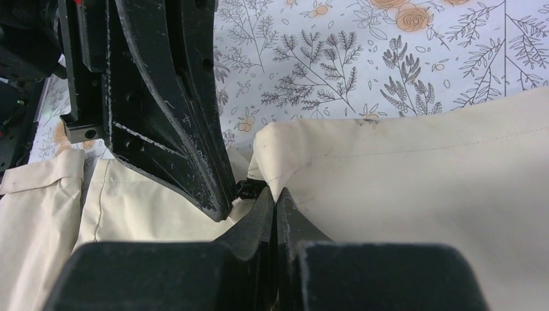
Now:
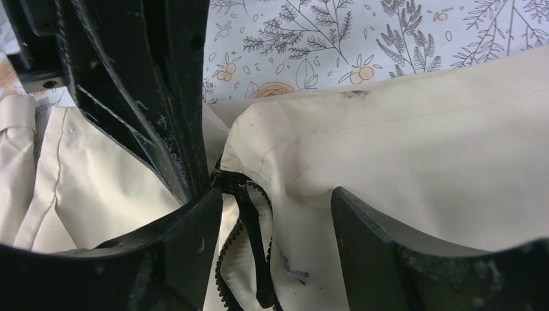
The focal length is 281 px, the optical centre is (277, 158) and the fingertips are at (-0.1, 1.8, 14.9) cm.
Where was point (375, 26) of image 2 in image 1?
[378, 78]
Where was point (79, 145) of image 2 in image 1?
[118, 192]
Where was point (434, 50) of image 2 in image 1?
[434, 97]
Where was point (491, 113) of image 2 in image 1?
[495, 150]
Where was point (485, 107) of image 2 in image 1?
[489, 143]
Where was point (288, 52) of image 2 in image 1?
[301, 104]
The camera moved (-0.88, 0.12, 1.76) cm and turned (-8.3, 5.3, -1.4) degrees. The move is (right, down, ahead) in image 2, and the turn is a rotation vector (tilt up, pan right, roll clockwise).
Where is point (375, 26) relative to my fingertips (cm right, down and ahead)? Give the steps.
In image 1: (378, 78)
Lens distortion: small
With the camera's turn undone = (378, 78) rotated by (8.3, -5.3, 1.4) degrees = (356, 37)
Shift in x = 356 − 375 = -19 px
Pixels from centre = 356 − 277 = 79 px
Depth = (focal length × move right − pixels from centre × move ahead) ÷ shift = (281 × (-0.88) − 79 × 1.76) ÷ (-19) = (-247.28 − 139.04) ÷ (-19) = -386.32 ÷ (-19) = 20.3 cm
Right of the camera = (x − centre x) × depth ÷ focal length = (375 − 277) × 20.3 ÷ 281 = 7.1 cm
Down from the camera = (y − centre y) × depth ÷ focal length = (26 − 158) × 20.3 ÷ 281 = -9.5 cm
Offset = (right, down, depth) − fingertips = (7.1, -9.5, 20.3) − (-0.1, 1.8, 14.9) = (7.2, -11.3, 5.4) cm
Between the fingers? no
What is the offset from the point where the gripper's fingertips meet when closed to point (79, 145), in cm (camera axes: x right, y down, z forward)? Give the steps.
In image 1: (118, 192)
Lens distortion: small
With the camera's turn undone = (118, 192) rotated by (8.3, -5.3, 1.4) degrees = (82, 147)
Shift in x = 82 − 79 = 3 px, too small to triangulate
Depth by eye ≈ 22.0 cm
Right of the camera ≈ -15.7 cm
Down from the camera ≈ -1.1 cm
Offset = (right, down, depth) − fingertips = (-15.7, -1.1, 22.0) − (-0.1, 1.8, 14.9) = (-15.6, -2.9, 7.1) cm
Between the fingers? no
